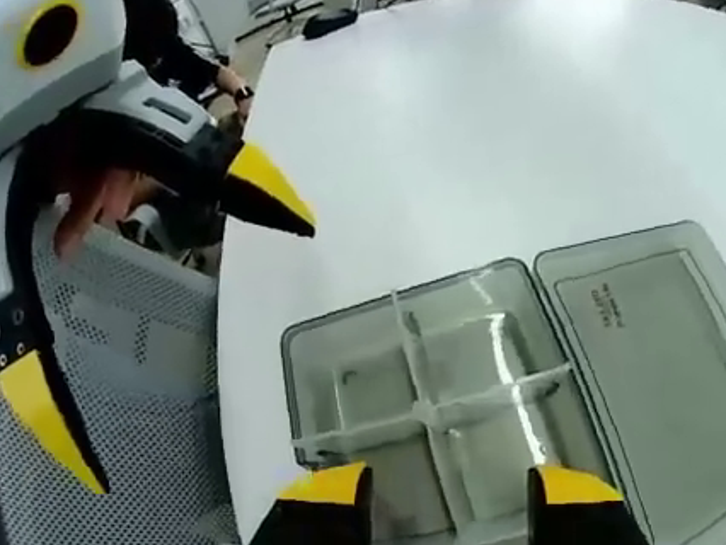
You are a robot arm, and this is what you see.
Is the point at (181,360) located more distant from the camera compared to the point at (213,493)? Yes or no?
Yes

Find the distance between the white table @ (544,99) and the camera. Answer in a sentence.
In this image, the depth of the white table @ (544,99) is roughly 0.273 metres.

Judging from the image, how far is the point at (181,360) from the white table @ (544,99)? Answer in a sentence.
distance from the point at (181,360) to the white table @ (544,99) is roughly 0.372 metres

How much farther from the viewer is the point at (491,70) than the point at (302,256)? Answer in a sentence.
The difference in camera distance, the point at (491,70) minus the point at (302,256), is 0.068 metres.

